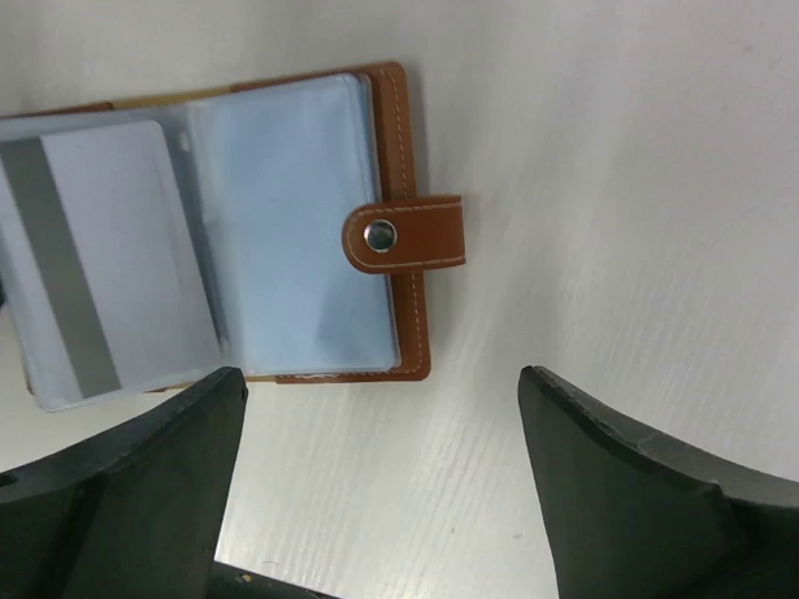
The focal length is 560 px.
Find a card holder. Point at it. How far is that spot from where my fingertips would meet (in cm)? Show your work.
Where the fingertips would meet: at (379, 377), depth: about 15.0 cm
Card holder: at (317, 302), depth: about 18.9 cm
Ahead = object depth - fingertip depth = 18.9 - 15.0 = 3.9 cm
Right of the fingertips: about -2.1 cm
Down from the fingertips: about -2.1 cm
Total distance = sqrt(ahead^2 + right^2 + down^2) = sqrt(3.9^2 + (-2.1)^2 + (-2.1)^2) = 4.9 cm
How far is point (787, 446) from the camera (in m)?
0.20
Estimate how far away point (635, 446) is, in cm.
9.0
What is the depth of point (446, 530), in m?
0.22
